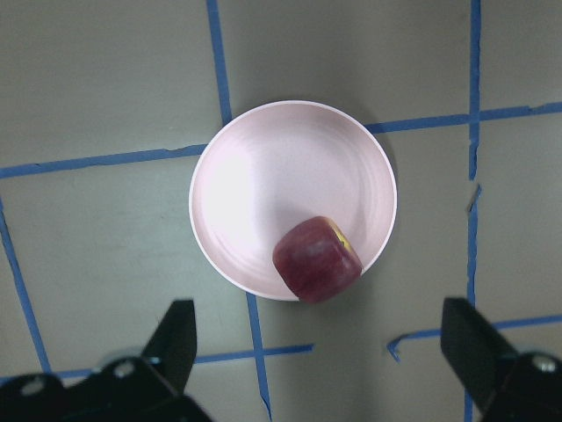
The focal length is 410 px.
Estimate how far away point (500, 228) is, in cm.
43.2
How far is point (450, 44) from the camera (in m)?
0.382
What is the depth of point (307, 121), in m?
0.386
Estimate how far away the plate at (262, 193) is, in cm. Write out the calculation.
Real span ≈ 19.5 cm
Opposite edges: (195, 237), (387, 158)
Span in pixels = √((387 - 195)² + (237 - 158)²) = 208 px
Depth = focal length · real span / span in pixels = 410 · 19.5 / 208 = 38.4 cm
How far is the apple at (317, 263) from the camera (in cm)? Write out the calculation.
Real span ≈ 7.1 cm
Opposite edges: (294, 228), (337, 293)
Span in pixels = √((337 - 294)² + (293 - 228)²) = 78 px
Depth = focal length · real span / span in pixels = 410 · 7.1 / 78 = 37.3 cm
